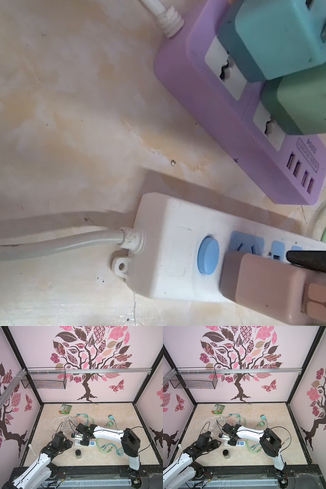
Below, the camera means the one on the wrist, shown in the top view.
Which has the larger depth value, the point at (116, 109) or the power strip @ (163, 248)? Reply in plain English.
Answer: That would be the point at (116, 109).
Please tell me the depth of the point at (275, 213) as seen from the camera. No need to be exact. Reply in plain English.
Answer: The point at (275, 213) sits about 253 mm away.
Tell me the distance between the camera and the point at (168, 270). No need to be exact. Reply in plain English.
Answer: Approximately 148 mm.
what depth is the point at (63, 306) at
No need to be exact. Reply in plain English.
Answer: 145 mm, roughly.
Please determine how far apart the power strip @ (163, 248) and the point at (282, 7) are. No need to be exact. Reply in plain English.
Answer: Roughly 120 mm in a straight line.
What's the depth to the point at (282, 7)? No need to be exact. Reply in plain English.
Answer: The depth is 143 mm.
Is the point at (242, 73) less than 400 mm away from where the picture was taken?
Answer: yep
